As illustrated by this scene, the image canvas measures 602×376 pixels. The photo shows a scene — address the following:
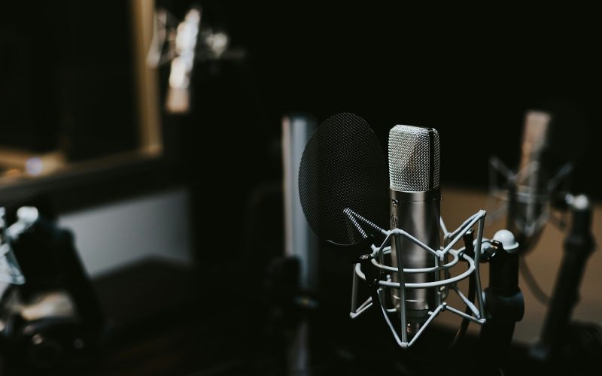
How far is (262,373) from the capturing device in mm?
1659

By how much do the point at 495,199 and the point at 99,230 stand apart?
65.1 inches

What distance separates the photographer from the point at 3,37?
2.66m

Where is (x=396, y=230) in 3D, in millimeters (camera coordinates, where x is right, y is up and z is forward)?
(114, -51, 810)

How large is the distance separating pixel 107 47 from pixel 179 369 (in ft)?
5.82

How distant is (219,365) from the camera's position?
5.79ft

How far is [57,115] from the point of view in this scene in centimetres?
288

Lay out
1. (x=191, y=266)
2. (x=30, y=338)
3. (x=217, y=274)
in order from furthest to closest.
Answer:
(x=191, y=266) > (x=217, y=274) > (x=30, y=338)

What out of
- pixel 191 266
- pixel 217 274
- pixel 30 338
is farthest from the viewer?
pixel 191 266

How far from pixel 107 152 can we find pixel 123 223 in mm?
338

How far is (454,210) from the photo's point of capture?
1941 millimetres

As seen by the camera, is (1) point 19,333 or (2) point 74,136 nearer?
(1) point 19,333

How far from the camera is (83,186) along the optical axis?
285 cm

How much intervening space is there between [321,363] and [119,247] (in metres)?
1.59

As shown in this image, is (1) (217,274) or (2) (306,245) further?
(1) (217,274)

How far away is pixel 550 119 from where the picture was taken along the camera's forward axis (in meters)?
1.64

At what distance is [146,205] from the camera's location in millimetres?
3135

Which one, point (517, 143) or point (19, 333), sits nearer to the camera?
point (19, 333)

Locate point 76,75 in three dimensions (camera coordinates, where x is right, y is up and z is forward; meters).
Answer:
(-0.98, 0.49, 2.94)

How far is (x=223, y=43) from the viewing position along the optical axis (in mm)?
2078

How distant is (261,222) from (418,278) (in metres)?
1.48

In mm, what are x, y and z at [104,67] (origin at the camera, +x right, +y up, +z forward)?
(-888, 547, 3061)

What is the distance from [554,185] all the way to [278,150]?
3.21ft
